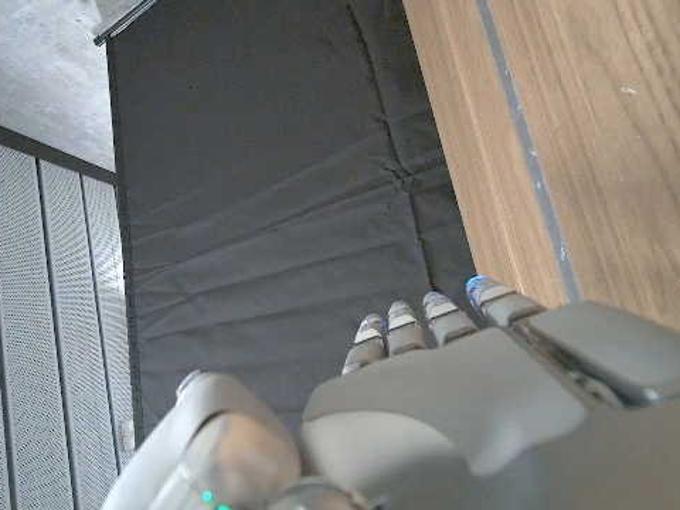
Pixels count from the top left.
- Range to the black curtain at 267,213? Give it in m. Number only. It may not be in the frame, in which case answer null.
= 0.727
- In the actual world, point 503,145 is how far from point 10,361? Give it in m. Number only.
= 1.591
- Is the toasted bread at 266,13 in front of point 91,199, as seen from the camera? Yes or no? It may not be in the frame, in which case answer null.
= null
